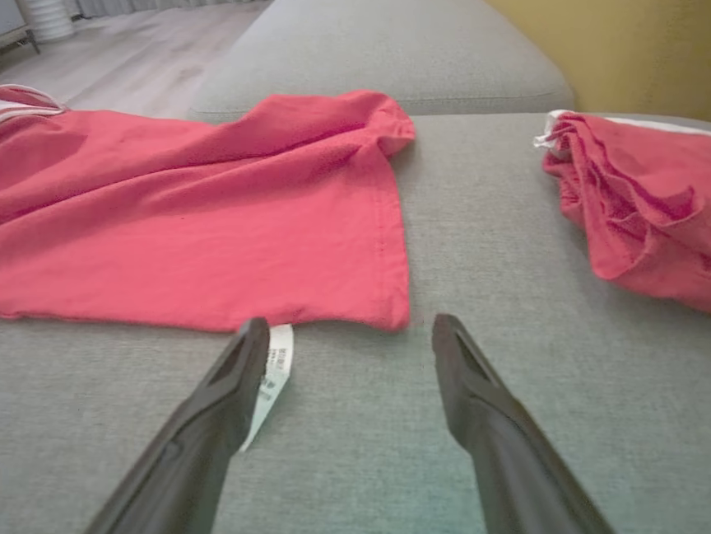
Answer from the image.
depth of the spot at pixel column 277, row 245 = 0.224 meters
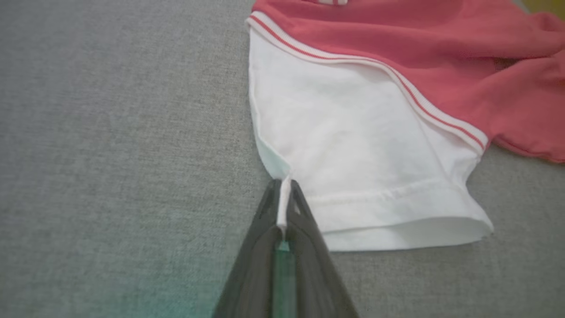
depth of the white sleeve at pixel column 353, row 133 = 0.116 meters
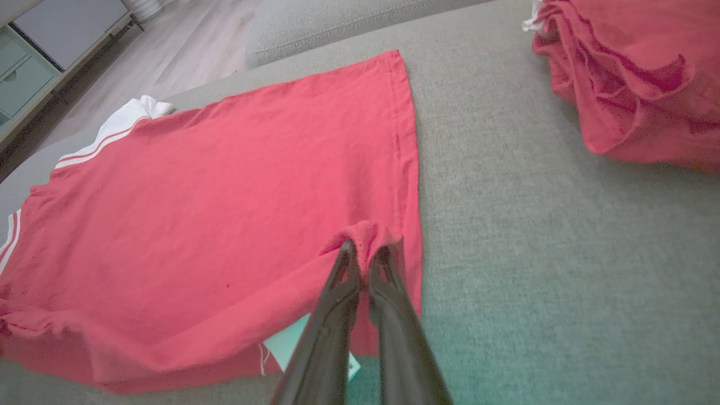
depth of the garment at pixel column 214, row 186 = 0.212 meters
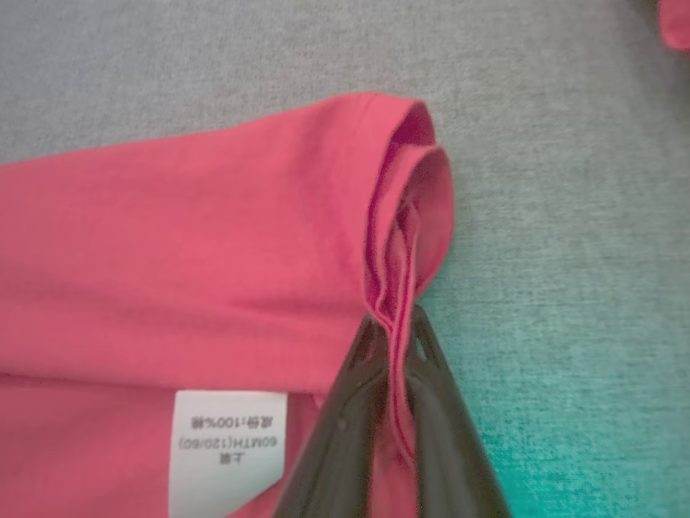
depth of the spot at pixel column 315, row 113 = 0.114 meters
